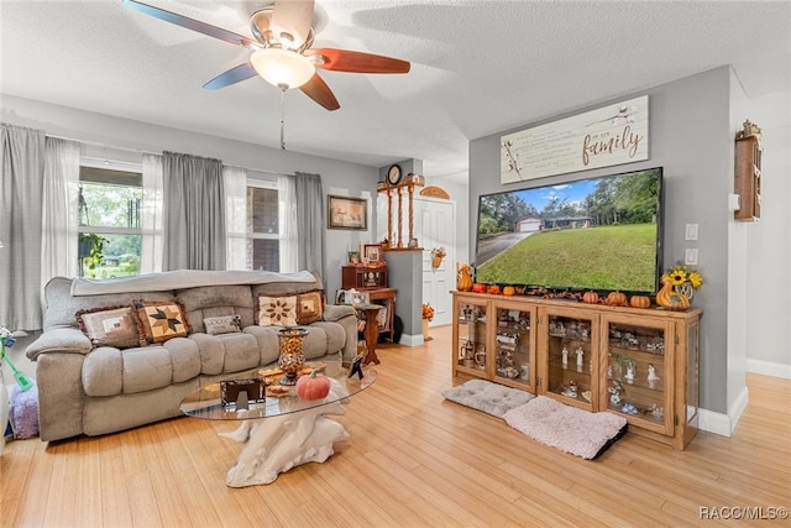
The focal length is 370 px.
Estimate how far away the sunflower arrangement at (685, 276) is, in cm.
253.9
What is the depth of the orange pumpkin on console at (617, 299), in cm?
270.0
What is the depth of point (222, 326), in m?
3.43
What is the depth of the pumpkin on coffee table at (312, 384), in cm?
205.9
